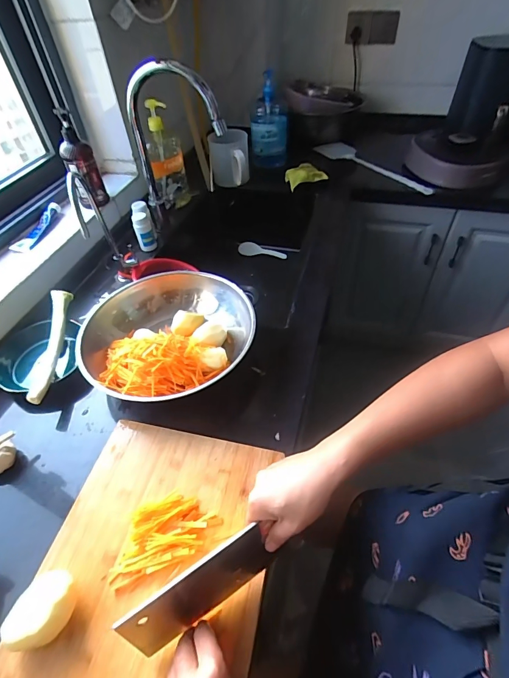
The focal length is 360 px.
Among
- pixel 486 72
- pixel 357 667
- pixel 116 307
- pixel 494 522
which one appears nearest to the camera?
pixel 494 522

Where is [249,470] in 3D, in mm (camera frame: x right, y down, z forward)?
(-6, 186, 512)

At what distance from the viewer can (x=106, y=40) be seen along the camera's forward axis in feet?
2.51

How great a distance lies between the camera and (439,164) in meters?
1.14

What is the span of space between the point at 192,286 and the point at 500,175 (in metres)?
1.00

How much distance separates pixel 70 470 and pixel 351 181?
1160 mm

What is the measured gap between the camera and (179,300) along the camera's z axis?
2.516 ft

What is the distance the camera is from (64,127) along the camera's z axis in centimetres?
81.8

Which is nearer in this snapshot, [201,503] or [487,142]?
[201,503]

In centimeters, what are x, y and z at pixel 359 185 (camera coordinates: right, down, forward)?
(34.4, -50.4, 119.1)

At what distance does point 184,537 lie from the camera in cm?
44.8

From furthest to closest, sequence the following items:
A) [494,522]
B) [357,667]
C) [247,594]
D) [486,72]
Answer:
[486,72]
[357,667]
[247,594]
[494,522]

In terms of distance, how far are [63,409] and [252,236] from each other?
0.84 meters

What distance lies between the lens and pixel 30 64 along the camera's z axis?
2.639ft

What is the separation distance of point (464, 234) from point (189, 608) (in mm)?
1209

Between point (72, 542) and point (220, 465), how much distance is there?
0.695 feet

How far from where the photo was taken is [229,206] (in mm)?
1176

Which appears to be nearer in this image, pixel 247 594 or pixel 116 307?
pixel 247 594

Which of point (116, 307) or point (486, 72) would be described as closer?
point (116, 307)

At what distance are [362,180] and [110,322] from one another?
3.168 feet

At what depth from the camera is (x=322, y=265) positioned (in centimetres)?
87.9

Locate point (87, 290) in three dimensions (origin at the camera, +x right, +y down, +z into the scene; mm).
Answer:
(-383, -112, 834)

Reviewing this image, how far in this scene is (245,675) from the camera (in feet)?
1.20
